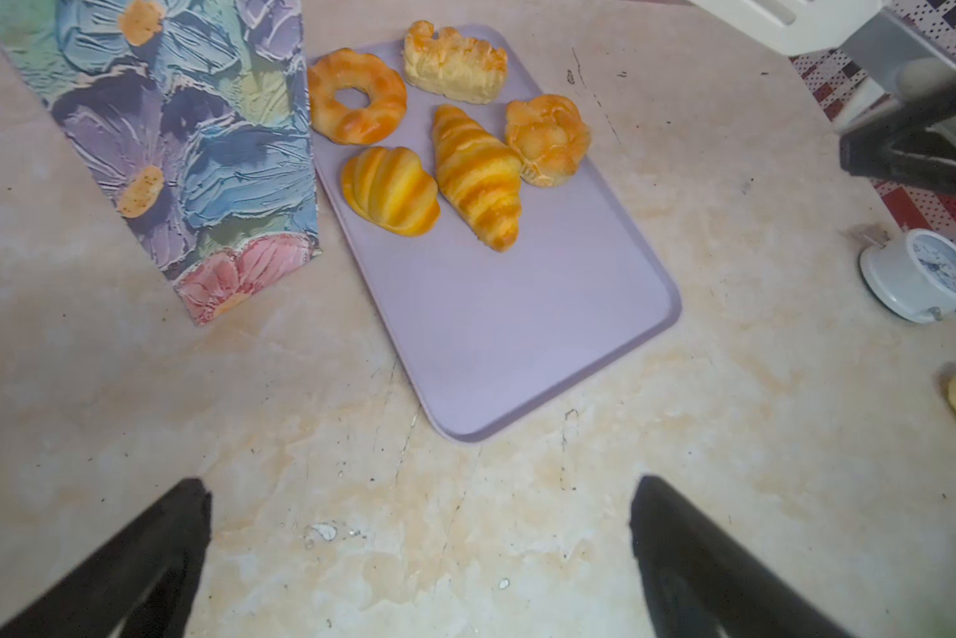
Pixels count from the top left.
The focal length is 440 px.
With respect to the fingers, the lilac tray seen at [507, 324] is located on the right.
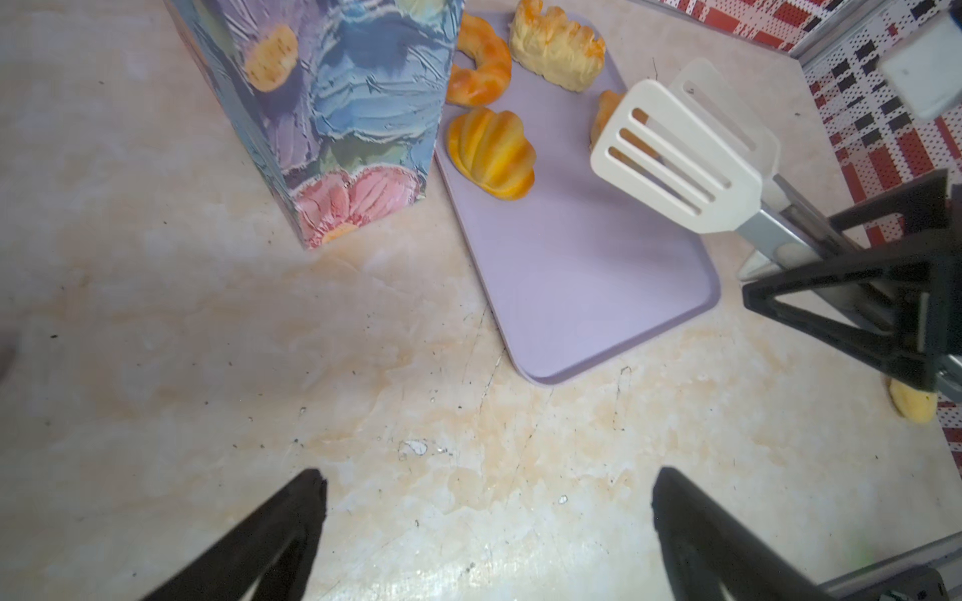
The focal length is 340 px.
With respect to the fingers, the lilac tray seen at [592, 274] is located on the right.
